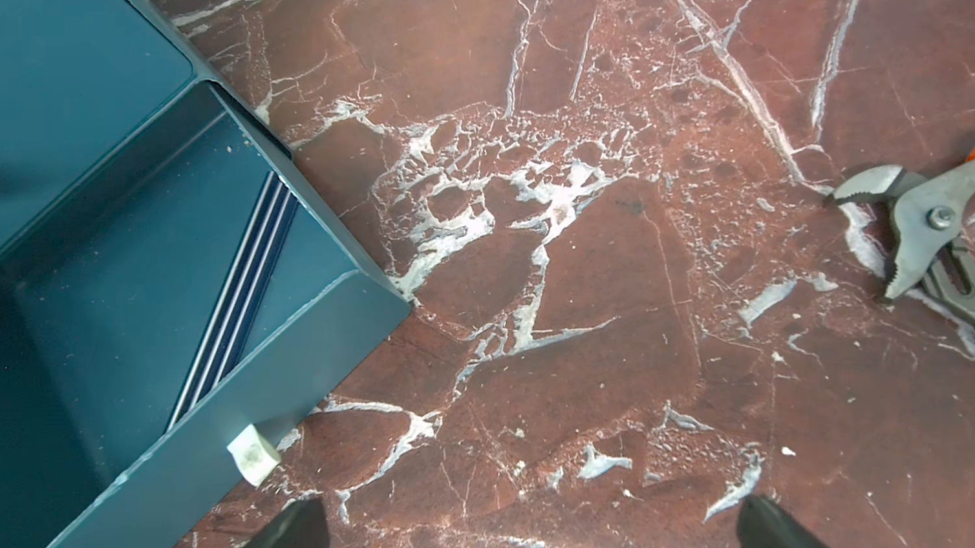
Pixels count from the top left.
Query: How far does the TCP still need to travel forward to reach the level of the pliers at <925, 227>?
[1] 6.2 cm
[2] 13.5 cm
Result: [2] 13.5 cm
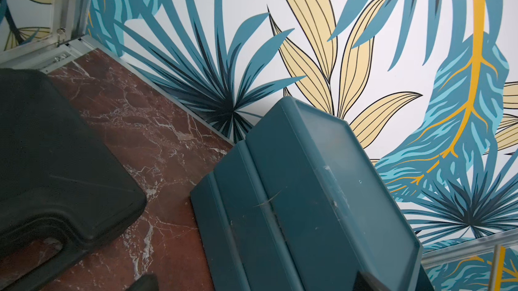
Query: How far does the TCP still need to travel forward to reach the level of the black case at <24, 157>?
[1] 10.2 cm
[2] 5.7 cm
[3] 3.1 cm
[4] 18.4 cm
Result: [1] 10.2 cm
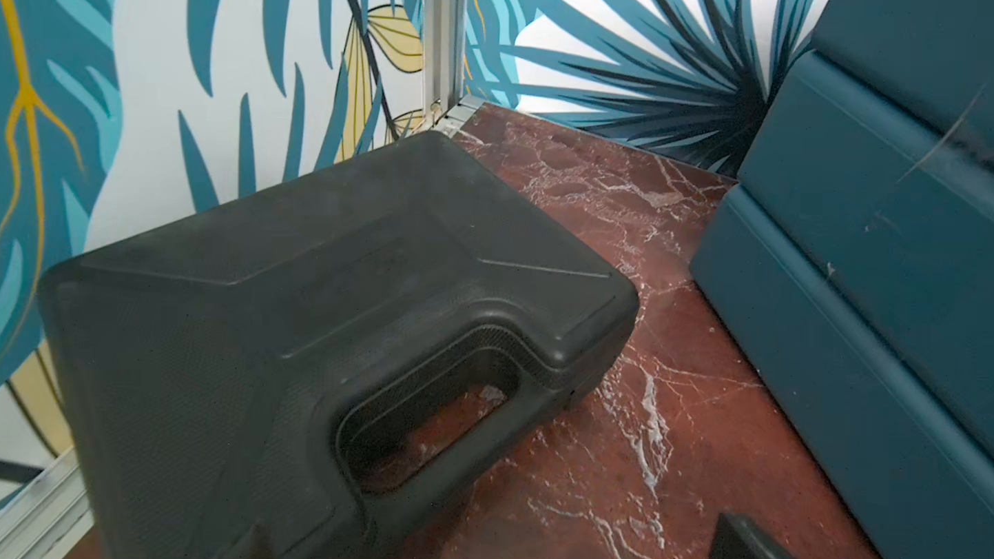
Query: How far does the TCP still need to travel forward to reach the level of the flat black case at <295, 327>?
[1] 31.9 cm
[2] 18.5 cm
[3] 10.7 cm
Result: [3] 10.7 cm
